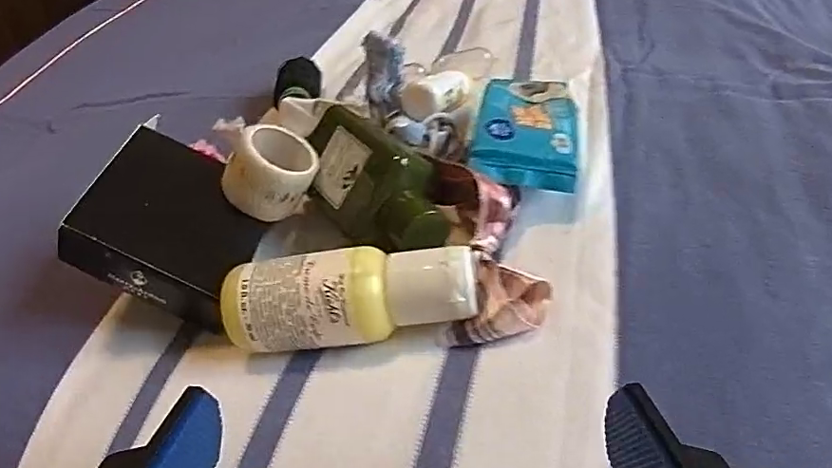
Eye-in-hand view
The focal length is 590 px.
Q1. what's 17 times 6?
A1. 102

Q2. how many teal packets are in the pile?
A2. just one

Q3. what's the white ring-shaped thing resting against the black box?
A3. a roll of tape

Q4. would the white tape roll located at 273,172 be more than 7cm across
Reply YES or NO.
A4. NO

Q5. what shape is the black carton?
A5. rectangular box

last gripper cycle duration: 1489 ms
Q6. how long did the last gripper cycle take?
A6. The last gripper cycle took 1489 ms.

